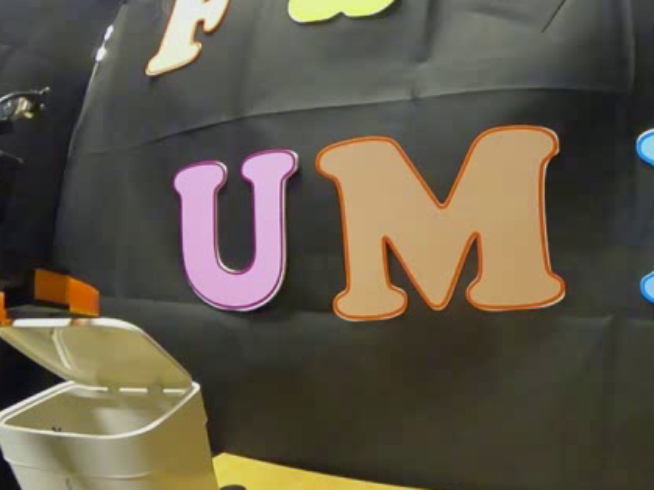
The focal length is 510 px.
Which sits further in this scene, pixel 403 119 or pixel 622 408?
pixel 403 119

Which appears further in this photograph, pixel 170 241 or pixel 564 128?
pixel 170 241

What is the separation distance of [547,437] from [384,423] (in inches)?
10.42

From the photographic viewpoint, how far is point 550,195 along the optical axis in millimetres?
668

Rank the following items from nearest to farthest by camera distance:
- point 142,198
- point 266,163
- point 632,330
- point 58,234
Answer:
point 632,330, point 266,163, point 142,198, point 58,234

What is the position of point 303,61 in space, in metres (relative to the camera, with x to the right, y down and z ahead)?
(-0.063, -0.381, 0.901)

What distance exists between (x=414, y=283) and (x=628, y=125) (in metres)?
0.41

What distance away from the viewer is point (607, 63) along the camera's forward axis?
633 millimetres

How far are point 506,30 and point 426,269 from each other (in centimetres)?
44.7

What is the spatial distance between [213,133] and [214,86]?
0.12 metres

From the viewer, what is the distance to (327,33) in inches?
34.96

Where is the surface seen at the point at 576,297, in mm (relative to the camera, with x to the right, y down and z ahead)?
(341, 75, 644)

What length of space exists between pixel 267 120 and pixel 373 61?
22.1 cm

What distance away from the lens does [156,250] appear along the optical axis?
1045mm

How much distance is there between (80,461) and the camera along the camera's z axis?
15.01 inches

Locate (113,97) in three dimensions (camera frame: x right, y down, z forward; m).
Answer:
(-0.578, -0.441, 1.206)

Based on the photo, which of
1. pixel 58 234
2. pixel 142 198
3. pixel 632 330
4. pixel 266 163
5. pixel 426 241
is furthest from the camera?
pixel 58 234

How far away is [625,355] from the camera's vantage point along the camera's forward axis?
605 mm

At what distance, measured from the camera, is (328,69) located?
87.1cm

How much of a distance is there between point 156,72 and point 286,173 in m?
0.55

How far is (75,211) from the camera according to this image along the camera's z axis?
123.1cm

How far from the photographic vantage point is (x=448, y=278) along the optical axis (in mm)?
735
